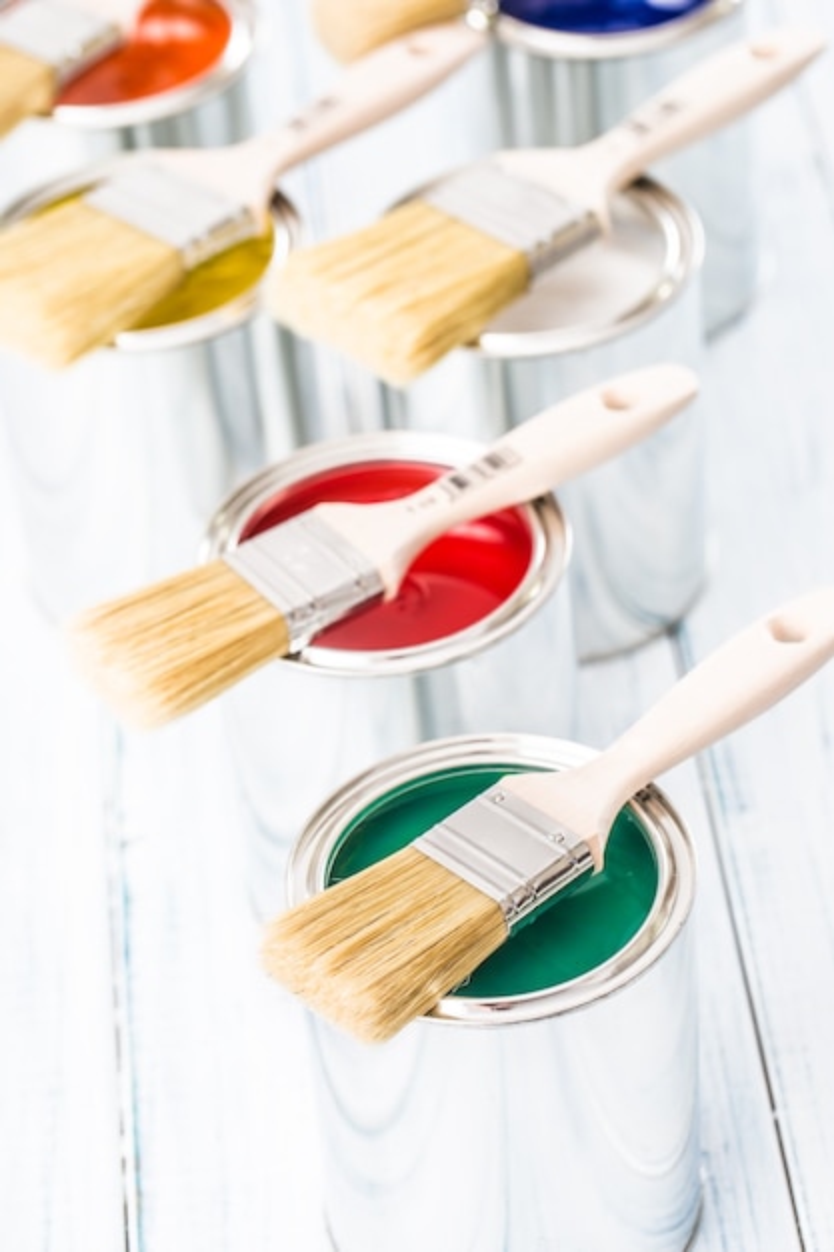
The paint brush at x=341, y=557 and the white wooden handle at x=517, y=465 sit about 0.062 m from each other.
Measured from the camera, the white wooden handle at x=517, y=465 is 1.069 m away.
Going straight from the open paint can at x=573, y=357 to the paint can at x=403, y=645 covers 0.122 m.
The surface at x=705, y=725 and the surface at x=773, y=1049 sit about 0.116 m from each other.
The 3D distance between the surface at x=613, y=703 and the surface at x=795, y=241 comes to 0.252 m.
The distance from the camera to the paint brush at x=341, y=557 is 1.045 m.
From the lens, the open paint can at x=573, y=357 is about 1.130 m away.
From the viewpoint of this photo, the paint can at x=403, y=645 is 1.064 m away.
